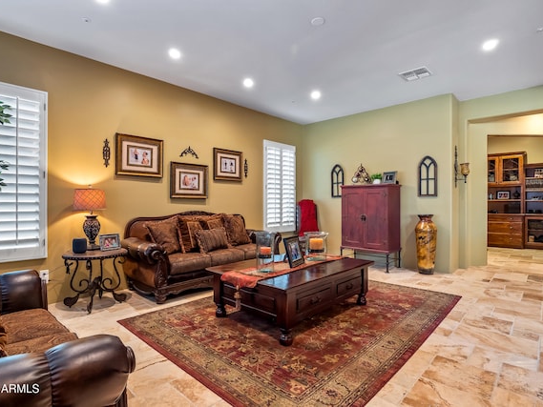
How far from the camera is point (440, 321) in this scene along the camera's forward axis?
123 inches

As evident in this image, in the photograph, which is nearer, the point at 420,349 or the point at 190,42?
the point at 420,349

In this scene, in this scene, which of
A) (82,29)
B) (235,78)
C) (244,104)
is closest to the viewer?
(82,29)

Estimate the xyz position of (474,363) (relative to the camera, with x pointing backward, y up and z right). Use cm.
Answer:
(-233, -121, 154)

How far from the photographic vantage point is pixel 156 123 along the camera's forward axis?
468 cm

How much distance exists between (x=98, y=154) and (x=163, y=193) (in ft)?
3.40

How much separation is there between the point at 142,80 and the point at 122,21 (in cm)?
139

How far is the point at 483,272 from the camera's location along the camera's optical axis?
5.34 metres

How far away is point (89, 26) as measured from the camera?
3.28 meters

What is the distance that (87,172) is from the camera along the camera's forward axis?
404 centimetres

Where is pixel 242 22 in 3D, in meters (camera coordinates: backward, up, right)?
(-3.18, 1.85, -0.29)

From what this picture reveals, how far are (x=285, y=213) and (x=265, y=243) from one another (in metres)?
3.59

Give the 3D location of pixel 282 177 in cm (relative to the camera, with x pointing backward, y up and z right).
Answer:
(-673, 56, 25)

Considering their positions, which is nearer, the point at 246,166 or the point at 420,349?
the point at 420,349

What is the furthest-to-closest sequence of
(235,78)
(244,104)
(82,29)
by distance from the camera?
1. (244,104)
2. (235,78)
3. (82,29)

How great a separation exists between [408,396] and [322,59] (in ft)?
12.0

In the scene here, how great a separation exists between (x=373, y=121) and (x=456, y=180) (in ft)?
6.14

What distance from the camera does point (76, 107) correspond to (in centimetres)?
394

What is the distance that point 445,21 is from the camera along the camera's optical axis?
10.2 ft

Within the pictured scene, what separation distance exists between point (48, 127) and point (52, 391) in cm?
359

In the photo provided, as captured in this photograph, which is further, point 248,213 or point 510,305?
point 248,213

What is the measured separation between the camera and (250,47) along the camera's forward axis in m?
3.67

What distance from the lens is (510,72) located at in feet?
14.1
